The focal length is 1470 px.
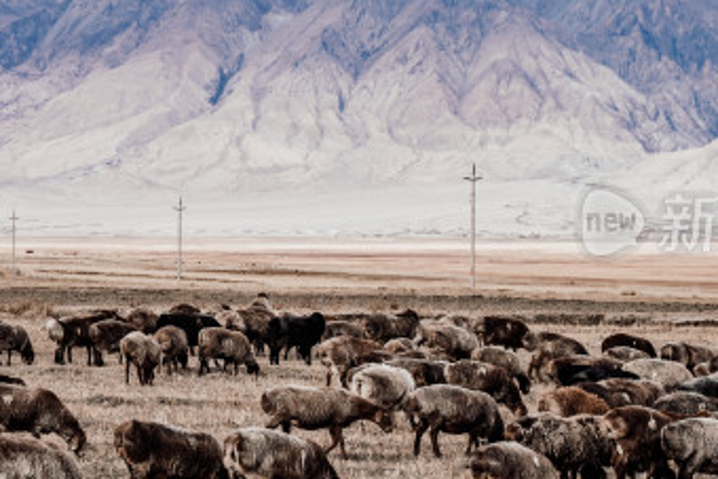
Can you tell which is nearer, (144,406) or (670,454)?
(670,454)

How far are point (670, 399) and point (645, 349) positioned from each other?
44.6 feet

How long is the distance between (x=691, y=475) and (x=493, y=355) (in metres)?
10.3

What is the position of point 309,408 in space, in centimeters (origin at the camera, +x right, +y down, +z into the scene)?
(-69, 233, 2038)

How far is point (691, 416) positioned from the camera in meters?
19.8

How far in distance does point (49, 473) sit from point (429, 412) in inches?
301

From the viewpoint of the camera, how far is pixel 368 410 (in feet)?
66.4

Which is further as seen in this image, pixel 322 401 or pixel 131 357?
pixel 131 357

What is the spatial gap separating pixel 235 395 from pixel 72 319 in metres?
9.00

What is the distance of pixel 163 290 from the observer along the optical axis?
75.2 meters

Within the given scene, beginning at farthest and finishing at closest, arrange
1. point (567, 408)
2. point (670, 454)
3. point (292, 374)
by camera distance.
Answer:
point (292, 374)
point (567, 408)
point (670, 454)

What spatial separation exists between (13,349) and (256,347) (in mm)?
7486

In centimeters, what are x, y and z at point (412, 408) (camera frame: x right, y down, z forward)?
(76, 244, 2148)

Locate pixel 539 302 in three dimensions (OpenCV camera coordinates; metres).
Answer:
(8.33, 2.95, 69.98)

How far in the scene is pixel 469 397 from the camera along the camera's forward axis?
21369 mm

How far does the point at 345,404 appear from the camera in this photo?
20352mm

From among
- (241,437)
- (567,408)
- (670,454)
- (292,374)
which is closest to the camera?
(241,437)

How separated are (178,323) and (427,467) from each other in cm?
1818

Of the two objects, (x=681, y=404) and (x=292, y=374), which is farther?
(x=292, y=374)

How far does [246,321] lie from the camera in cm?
3771

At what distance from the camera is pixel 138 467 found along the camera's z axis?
51.4ft

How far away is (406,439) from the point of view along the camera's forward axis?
78.9 ft

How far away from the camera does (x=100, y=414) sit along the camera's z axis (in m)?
24.6
